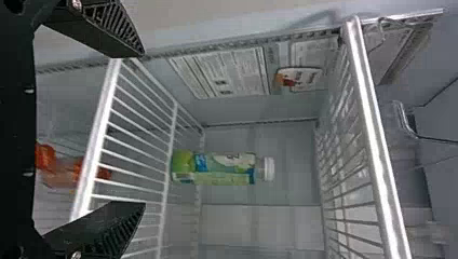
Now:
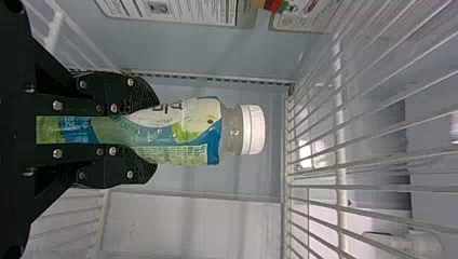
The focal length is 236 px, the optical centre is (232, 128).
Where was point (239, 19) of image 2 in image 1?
[271, 91]
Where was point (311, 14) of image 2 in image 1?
[312, 83]
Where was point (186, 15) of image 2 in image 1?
[241, 93]
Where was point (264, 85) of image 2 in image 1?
[297, 122]
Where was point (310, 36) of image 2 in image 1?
[317, 92]
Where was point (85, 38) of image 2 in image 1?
[186, 111]
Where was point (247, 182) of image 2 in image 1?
[294, 193]
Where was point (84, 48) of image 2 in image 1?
[185, 117]
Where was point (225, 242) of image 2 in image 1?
[282, 236]
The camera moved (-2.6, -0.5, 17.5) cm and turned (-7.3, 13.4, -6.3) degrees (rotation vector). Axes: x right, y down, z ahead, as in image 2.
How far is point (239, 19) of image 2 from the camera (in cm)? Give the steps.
In image 1: (271, 91)
Lens distortion: small
Without the rotation = (271, 91) rotated by (7.3, -13.4, 6.3) degrees = (221, 62)
Shift in y = 62 - 19 = 43 px
Pixels from centre = 62 - 128 = -66 px
Depth = (focal length * move down - pixels from centre * move ahead) / shift = (236 * (-0.5) - (-66) * 17.5) / 43 = (-118 - (-1155)) / 43 = 1037 / 43 = 24.1 cm
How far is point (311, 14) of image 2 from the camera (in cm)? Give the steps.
In image 1: (312, 83)
Lens distortion: small
Without the rotation = (312, 83) rotated by (7.3, -13.4, 6.3) degrees = (261, 60)
Shift in x = 261 - 311 = -50 px
Pixels from centre = 261 - 232 = 29 px
Depth = (focal length * move right - pixels from centre * move ahead) / shift = (236 * (-2.6) - 29 * 17.5) / (-50) = (-613.6 - 507.5) / (-50) = -1121.1 / (-50) = 22.4 cm
